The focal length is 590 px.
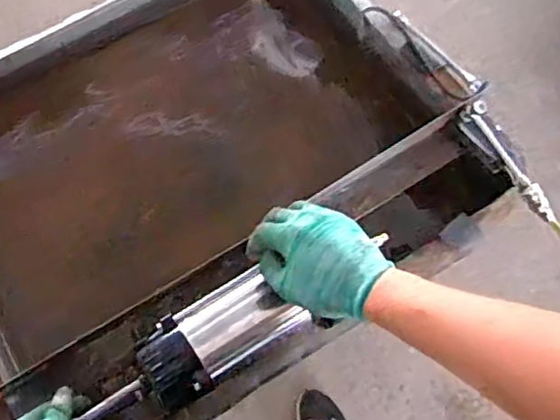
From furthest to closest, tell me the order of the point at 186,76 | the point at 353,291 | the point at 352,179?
1. the point at 186,76
2. the point at 352,179
3. the point at 353,291

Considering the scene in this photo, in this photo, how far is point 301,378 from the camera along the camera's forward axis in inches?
60.44

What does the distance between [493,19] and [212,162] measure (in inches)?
54.35

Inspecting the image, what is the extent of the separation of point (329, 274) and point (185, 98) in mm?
463

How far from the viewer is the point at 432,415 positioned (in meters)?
1.46

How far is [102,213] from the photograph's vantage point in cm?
90.4

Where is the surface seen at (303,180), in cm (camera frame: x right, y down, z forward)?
(2.9, -4.9, 97.7)

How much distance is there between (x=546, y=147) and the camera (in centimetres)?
188.9

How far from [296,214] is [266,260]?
0.181 feet

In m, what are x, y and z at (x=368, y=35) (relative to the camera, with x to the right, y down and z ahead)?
(0.122, -0.263, 0.927)

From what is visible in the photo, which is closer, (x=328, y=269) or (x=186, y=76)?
(x=328, y=269)

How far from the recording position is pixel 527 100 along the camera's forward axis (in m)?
1.91

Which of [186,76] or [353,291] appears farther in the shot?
[186,76]

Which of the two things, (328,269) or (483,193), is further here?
(483,193)

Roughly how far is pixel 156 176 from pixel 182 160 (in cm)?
4.8

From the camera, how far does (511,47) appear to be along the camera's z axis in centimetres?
195.1

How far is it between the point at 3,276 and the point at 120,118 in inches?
12.12

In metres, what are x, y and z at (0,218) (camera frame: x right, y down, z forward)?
(-0.434, 0.014, 0.848)

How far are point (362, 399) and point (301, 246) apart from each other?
1.03 m

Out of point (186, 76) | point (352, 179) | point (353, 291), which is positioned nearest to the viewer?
point (353, 291)

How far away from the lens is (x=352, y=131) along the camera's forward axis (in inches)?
38.89

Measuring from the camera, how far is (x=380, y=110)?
0.98m

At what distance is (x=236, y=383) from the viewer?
0.73 metres
